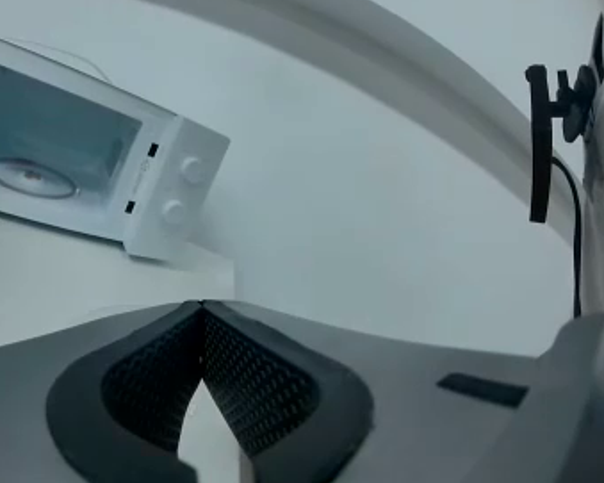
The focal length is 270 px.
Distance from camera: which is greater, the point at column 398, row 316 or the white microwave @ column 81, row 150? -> The point at column 398, row 316.
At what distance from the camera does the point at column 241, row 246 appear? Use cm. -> About 77.7 cm.
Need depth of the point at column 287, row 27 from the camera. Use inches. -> About 24.1 in.
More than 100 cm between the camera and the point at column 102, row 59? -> No.
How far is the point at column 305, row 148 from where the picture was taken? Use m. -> About 0.734 m.
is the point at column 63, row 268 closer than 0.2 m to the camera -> No.
